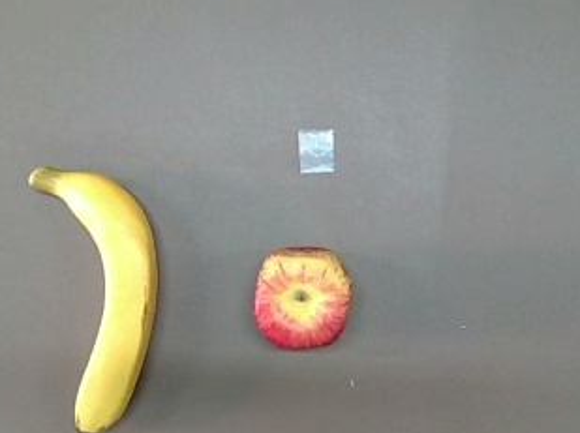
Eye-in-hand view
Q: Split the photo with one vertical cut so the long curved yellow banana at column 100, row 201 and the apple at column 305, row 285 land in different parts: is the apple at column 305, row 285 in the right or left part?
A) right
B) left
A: A) right
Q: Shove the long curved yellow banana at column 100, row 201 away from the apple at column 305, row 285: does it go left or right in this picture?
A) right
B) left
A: B) left
